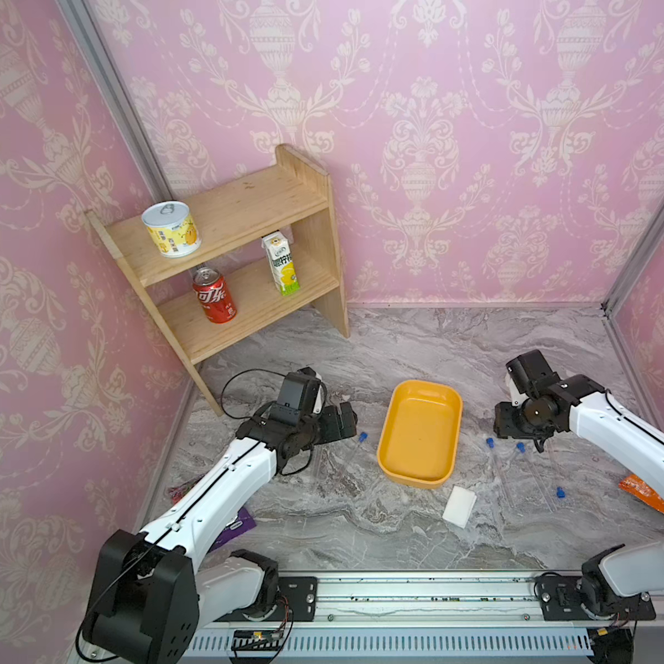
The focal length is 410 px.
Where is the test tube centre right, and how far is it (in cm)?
(489, 442), 94.8 cm
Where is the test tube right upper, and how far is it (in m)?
(520, 446), 0.947 m
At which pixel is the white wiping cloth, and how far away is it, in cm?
(461, 503), 86.3 cm
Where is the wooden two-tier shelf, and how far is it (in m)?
(211, 265), 1.156 m
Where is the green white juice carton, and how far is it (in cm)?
(276, 246), 86.5 cm
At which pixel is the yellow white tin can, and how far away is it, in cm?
(171, 225), 67.5 cm
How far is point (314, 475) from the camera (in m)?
0.904
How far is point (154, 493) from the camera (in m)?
0.935
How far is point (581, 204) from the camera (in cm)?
100.3
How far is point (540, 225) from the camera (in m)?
1.051
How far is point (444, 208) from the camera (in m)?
1.015
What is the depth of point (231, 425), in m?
0.986
